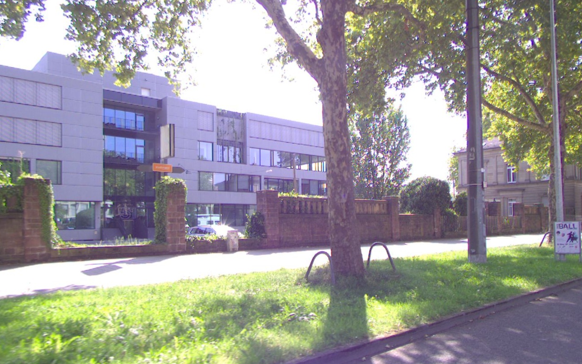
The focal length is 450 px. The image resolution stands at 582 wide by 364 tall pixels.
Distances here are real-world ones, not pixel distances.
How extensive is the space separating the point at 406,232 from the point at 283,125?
42629mm

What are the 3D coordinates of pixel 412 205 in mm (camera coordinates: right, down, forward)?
(7763, 1439, 28931)

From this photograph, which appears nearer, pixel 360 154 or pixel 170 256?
pixel 170 256

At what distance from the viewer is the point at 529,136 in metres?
31.5

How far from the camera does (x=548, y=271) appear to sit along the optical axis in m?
10.1

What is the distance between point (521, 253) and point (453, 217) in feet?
50.8

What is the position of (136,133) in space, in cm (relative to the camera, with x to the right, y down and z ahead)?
(-1894, -567, 5460)

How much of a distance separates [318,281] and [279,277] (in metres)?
1.02

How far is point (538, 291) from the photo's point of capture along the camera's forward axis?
8.03 m

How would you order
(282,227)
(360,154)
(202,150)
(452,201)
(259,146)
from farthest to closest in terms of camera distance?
(259,146) → (202,150) → (360,154) → (452,201) → (282,227)

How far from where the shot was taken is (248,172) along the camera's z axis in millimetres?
62110

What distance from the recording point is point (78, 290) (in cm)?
812

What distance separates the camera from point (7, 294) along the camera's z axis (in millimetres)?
7402

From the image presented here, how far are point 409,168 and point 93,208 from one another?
3351 centimetres

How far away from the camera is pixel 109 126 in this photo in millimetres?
50874

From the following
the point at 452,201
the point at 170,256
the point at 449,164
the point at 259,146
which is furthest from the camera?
the point at 449,164

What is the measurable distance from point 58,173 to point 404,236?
36.3 meters

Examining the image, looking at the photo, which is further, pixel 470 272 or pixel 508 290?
pixel 470 272

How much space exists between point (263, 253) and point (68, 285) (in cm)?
822

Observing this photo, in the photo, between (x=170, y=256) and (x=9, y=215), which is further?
(x=170, y=256)

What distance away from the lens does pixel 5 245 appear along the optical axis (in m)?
12.7

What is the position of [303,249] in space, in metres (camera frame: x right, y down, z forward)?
(0.50, 2.66, 18.25)

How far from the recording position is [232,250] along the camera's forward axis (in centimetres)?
1760
